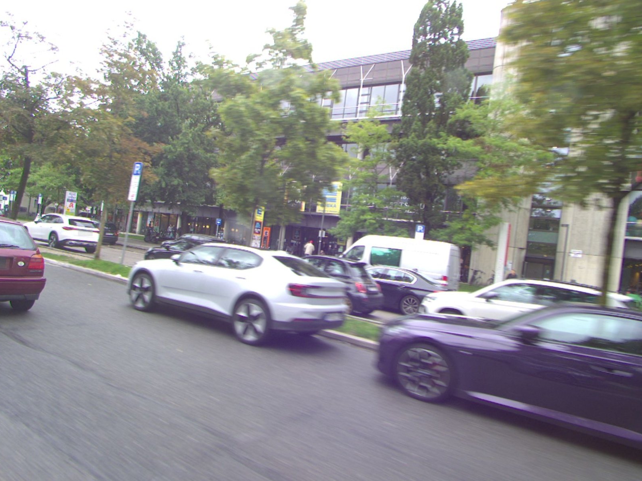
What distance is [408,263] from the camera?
15488mm

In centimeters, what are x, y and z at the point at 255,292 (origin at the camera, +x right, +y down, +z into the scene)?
(-102, 78, 615)

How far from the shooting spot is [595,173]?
597cm

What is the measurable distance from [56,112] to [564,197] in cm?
2139

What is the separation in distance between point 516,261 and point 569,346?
26634 mm

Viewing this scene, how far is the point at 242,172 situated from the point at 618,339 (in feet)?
25.2

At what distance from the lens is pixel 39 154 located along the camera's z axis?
17.1 metres

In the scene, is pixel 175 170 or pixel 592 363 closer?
pixel 592 363

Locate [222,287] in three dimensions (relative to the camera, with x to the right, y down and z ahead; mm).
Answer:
(-1626, 751, 6535)

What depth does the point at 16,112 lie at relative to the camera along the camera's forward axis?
1590cm

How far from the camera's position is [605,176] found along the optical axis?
19.8 ft

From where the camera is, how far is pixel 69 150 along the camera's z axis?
1433 cm

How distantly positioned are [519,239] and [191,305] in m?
26.8

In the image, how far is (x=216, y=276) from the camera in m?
6.65

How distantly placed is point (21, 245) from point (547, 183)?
28.8ft

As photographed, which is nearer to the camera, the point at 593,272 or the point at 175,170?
the point at 593,272

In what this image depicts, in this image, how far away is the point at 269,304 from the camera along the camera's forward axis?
6089 millimetres

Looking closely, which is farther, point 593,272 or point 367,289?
point 593,272

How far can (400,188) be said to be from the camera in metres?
26.7

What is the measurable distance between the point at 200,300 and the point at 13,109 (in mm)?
14635

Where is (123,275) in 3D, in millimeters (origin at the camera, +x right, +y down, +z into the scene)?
(-5992, 1035, 12030)

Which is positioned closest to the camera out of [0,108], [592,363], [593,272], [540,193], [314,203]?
[592,363]

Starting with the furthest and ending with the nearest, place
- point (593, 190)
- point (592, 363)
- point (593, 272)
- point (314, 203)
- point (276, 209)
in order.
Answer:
1. point (593, 272)
2. point (276, 209)
3. point (314, 203)
4. point (593, 190)
5. point (592, 363)
